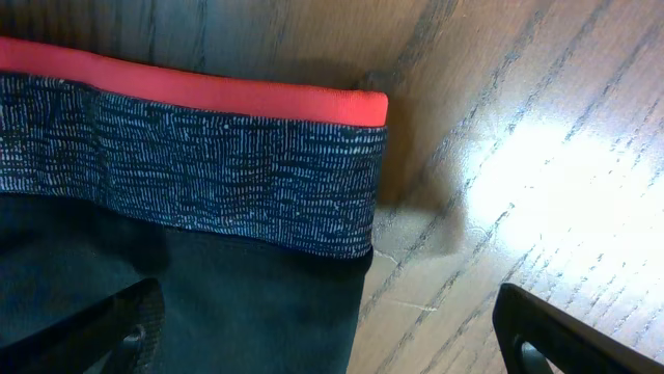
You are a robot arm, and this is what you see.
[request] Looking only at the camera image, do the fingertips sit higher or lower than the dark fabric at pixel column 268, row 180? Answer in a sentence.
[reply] The fingertips are lower in the camera image.
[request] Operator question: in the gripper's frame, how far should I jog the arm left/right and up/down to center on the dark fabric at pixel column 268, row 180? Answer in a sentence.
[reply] Shift 0.016 m to the left and 0.035 m up.
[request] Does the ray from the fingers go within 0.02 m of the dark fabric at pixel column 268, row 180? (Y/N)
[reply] N
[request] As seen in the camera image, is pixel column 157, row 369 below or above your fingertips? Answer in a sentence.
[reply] Pixel column 157, row 369 appears below the fingertips in the camera image.
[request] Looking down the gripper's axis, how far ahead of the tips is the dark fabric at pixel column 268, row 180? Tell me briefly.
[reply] 0.010 m ahead.
